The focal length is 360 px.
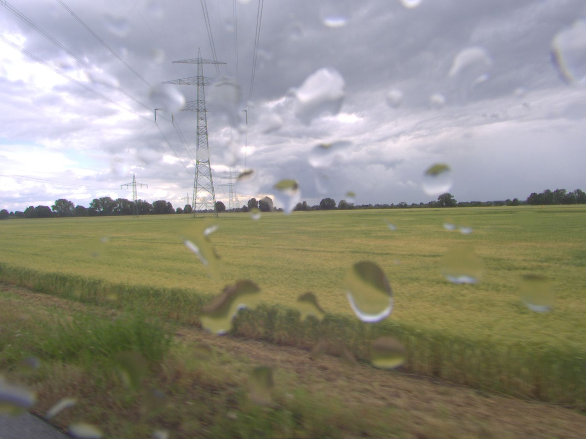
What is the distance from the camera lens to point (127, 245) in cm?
2614

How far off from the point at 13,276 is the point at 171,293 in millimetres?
9019

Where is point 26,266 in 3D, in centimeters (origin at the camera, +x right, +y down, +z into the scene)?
(-975, 165, 1310)

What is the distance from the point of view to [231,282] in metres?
10.5

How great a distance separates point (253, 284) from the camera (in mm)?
10433

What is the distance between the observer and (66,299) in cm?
1039

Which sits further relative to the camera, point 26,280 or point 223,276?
point 26,280

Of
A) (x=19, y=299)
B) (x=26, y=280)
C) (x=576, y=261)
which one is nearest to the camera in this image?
(x=19, y=299)

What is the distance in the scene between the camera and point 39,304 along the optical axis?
8783 millimetres

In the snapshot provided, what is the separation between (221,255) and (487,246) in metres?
15.5

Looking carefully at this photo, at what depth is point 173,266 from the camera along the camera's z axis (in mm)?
13789

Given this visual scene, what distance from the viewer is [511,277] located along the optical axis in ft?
37.1

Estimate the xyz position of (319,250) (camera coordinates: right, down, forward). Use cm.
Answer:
(155, 172, 2065)

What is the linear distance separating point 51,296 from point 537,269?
54.7 ft

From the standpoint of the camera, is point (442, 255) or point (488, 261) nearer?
point (488, 261)

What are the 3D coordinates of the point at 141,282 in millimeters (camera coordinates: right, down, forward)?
(-4499, 1789, 10606)

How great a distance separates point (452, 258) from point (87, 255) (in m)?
18.2

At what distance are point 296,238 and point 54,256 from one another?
18.2 meters

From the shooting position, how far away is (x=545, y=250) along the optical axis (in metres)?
18.5

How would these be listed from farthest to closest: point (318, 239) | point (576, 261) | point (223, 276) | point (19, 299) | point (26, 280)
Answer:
point (318, 239), point (576, 261), point (26, 280), point (223, 276), point (19, 299)

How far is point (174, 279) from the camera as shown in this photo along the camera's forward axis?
11.2m

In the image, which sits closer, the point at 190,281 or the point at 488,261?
the point at 190,281

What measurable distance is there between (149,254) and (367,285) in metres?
13.1
